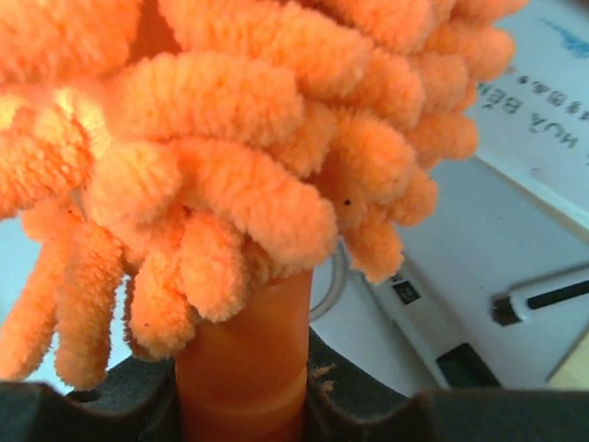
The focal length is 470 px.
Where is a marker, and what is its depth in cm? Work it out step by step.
Position in the image: (514, 307)
Edge pixels: (550, 276), (561, 303)
Apparent size = √((561 − 550)² + (303 − 276)²) = 29 px
Physical size ≈ 2.2 cm
Depth = focal length × physical size / apparent size = 470 × 2.2 / 29 = 35.7 cm
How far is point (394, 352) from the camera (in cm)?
33.9
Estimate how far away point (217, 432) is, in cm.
7.7
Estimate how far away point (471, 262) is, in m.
0.36
